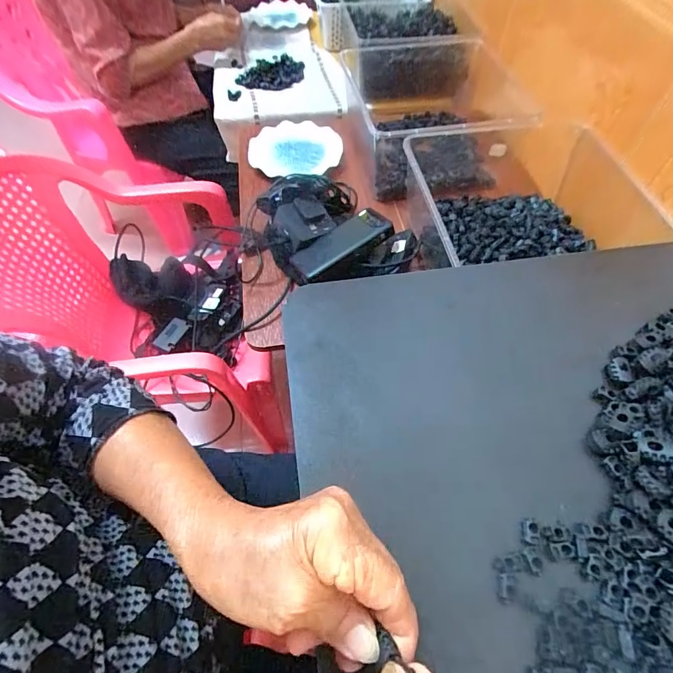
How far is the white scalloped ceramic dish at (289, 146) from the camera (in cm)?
82.0
